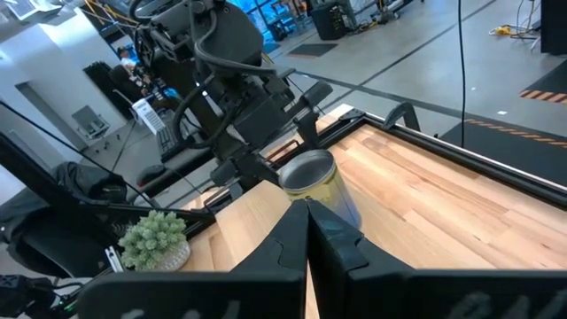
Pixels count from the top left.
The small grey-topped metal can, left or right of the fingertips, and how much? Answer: 2.5 cm right
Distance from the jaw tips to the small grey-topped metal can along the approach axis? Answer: 22.5 cm
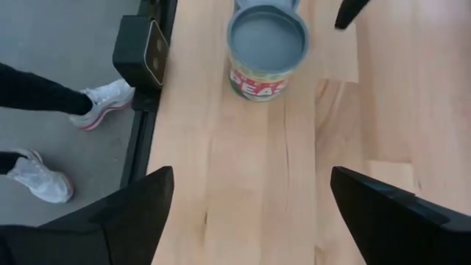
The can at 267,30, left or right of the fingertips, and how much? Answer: 1.7 cm right
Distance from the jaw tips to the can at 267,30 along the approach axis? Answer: 11.4 cm
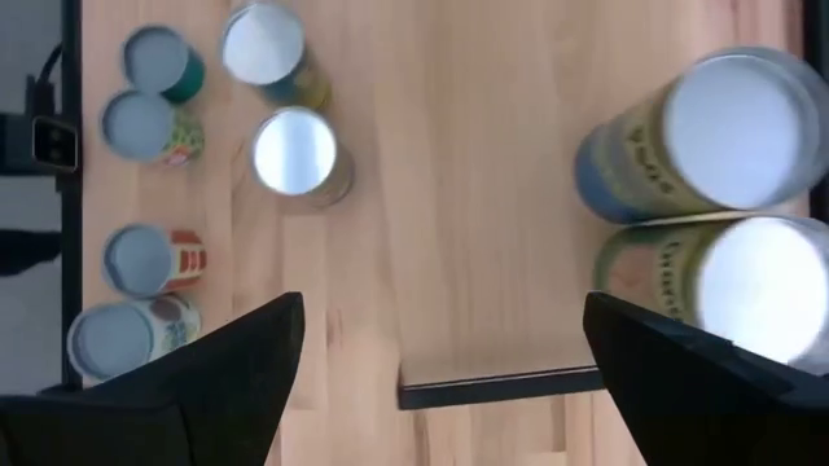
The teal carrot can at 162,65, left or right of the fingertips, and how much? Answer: 24.2 cm left
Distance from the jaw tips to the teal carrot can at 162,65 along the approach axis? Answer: 32.3 cm
